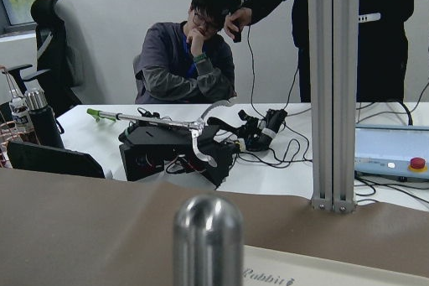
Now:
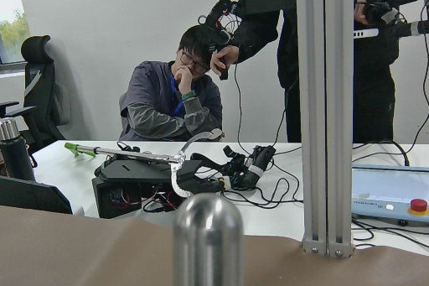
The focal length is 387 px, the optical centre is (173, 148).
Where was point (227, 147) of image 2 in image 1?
[242, 111]
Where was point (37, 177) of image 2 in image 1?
[64, 142]
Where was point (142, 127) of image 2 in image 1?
[157, 89]
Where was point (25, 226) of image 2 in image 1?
[65, 190]
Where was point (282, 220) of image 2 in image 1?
[293, 178]
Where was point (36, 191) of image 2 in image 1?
[70, 158]
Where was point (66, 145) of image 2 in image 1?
[88, 111]
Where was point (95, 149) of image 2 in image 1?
[117, 115]
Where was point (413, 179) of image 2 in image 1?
[414, 137]
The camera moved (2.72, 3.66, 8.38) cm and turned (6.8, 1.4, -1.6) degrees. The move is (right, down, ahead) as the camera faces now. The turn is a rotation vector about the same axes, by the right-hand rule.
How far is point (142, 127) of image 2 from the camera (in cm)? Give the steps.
Same point in image 1: (157, 89)
Lens distortion: small
With the camera's turn undone = (157, 89) rotated by (-6.8, -1.4, 1.6) degrees = (149, 135)
Parallax in y = 135 − 127 = 8 px, too small to triangulate
Depth by eye ≈ 174.0 cm
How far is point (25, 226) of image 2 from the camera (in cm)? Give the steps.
Same point in image 1: (65, 190)
Lens distortion: small
With the camera's turn undone = (65, 190) rotated by (-6.8, -1.4, 1.6) degrees = (51, 235)
Parallax in x = 51 − 25 = 26 px
Pixels from centre = 51 − 173 = -122 px
Depth = (focal length × move right − pixels from centre × move ahead) ÷ parallax = (387 × 2.72 − (-122) × 8.38) ÷ 26 = (1052.64 − (-1022.36)) ÷ 26 = 2075 ÷ 26 = 79.8 cm
